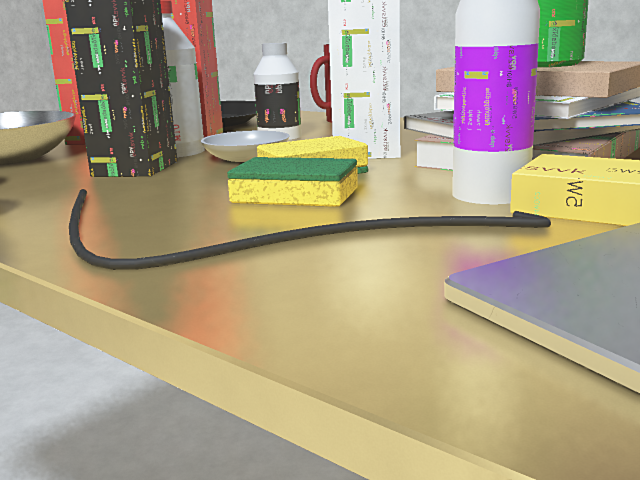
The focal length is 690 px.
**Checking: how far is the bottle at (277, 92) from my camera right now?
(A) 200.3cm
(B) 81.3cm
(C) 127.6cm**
B

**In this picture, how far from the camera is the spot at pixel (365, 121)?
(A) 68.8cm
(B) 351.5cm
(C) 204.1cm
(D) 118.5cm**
A

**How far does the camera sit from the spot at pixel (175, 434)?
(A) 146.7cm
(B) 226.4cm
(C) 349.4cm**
A

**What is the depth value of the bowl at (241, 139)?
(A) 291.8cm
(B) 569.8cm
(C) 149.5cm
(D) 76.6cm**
D

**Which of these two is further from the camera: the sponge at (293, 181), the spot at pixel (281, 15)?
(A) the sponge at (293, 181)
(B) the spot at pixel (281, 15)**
B

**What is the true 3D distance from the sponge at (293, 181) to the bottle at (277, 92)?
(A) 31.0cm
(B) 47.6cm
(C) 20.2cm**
A

